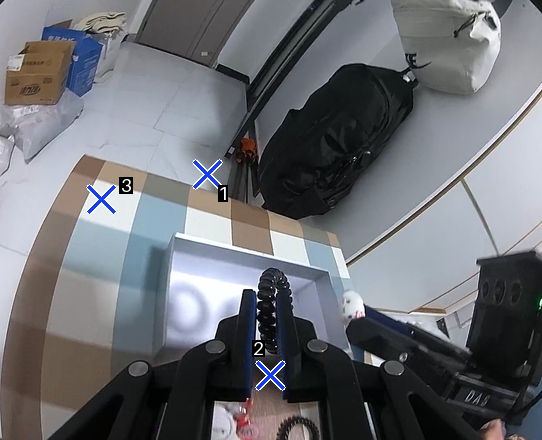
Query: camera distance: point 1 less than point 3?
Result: nope
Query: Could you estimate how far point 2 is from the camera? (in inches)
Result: 8.7 inches
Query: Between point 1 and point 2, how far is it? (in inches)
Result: 37.0 inches
